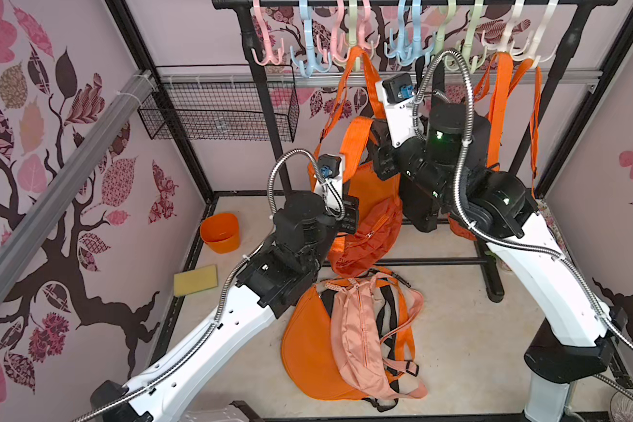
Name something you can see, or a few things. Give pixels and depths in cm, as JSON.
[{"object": "orange plastic cup", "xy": [216, 229], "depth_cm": 112.6}, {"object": "black wire basket", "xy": [266, 110], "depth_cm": 71.6}]
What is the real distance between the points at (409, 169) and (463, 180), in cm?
9.4
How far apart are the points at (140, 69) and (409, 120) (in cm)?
78.1
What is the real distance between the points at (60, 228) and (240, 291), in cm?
44.8
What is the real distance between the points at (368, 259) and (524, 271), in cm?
47.3
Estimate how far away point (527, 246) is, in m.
0.408
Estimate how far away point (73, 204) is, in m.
0.687
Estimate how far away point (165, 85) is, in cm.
93.3
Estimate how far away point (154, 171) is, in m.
0.959
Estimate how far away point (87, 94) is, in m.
0.724
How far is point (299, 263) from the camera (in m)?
0.498
